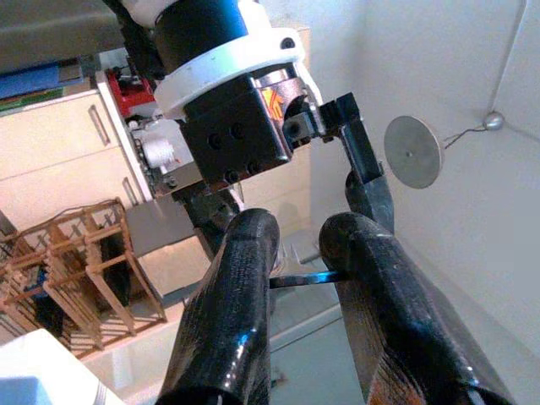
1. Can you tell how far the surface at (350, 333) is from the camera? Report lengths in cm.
8.3
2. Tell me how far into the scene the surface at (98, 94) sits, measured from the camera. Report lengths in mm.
1212
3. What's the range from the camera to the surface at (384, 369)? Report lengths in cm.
6.2
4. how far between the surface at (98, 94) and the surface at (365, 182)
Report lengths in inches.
50.7
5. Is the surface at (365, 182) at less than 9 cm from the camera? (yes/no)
No
